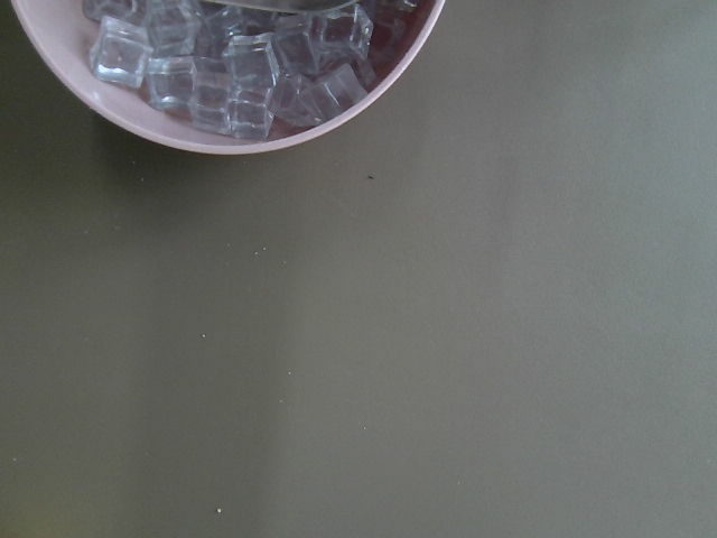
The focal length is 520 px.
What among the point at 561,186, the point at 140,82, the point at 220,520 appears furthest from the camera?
the point at 220,520

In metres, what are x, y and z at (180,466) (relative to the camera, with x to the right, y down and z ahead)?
(-0.116, 0.130, 0.337)

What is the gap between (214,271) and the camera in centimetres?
32.7

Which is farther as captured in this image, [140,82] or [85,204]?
[85,204]

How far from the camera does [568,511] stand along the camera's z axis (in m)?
0.33

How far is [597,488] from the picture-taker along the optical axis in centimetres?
33.2

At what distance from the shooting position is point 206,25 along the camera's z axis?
0.849ft

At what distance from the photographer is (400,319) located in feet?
1.07

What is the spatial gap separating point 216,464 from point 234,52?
25.0cm

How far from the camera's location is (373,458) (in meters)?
0.33

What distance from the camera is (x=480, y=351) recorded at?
32.7 cm

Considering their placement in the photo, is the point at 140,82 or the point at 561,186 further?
the point at 561,186

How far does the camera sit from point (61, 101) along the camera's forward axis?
1.054ft

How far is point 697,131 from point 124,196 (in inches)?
13.97

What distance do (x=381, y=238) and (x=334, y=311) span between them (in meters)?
0.06

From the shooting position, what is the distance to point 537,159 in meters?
0.32

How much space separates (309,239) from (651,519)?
0.28 meters

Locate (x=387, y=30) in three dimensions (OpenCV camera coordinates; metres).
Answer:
(0.014, -0.122, 0.267)

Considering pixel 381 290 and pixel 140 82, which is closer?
pixel 140 82

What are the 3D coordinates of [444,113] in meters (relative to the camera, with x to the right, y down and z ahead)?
(0.051, -0.094, 0.316)

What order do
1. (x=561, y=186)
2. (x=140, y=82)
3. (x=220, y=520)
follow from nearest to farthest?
(x=140, y=82)
(x=561, y=186)
(x=220, y=520)

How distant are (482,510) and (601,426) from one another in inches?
3.67

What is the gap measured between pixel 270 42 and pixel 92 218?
0.535ft
